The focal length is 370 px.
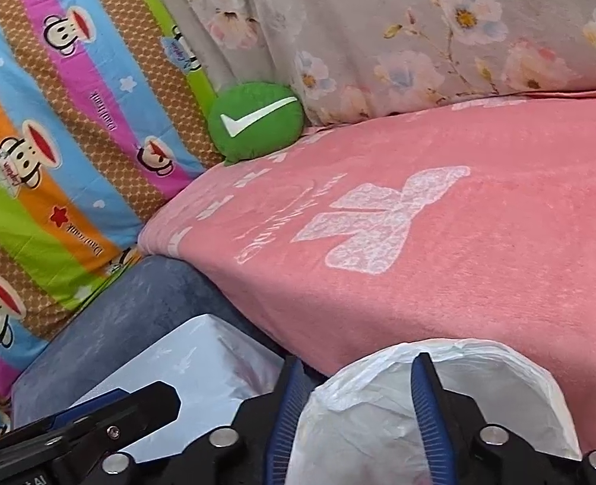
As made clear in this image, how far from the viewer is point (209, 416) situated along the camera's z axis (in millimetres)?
413

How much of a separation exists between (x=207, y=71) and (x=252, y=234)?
92.7 cm

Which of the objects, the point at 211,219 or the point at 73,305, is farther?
the point at 73,305

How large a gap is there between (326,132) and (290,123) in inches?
6.26

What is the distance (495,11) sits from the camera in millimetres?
617

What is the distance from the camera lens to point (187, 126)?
4.201 ft

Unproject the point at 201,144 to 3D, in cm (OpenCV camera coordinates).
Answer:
(-37.0, -36.9, 132.7)

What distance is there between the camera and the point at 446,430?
7.8 cm

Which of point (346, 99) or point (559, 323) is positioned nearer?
point (559, 323)

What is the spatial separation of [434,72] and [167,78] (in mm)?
904

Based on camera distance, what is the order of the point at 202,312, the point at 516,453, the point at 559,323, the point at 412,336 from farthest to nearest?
the point at 202,312 > the point at 412,336 > the point at 559,323 > the point at 516,453

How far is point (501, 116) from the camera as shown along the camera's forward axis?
66.2 cm

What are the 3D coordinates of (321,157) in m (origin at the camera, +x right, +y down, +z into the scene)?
(0.056, -0.216, 0.924)

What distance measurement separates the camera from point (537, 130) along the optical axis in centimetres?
54.4

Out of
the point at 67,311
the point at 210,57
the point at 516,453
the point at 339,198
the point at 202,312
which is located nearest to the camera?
the point at 516,453

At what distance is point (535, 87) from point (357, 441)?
838 mm

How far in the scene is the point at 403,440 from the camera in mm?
382

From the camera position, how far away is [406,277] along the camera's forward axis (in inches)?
15.84

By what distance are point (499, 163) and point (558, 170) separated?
10.5 cm

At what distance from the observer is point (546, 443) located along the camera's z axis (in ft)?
0.752

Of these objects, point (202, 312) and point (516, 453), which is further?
point (202, 312)

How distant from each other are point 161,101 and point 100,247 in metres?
0.538

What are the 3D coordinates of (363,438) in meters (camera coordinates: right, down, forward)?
(0.067, 0.214, 0.357)
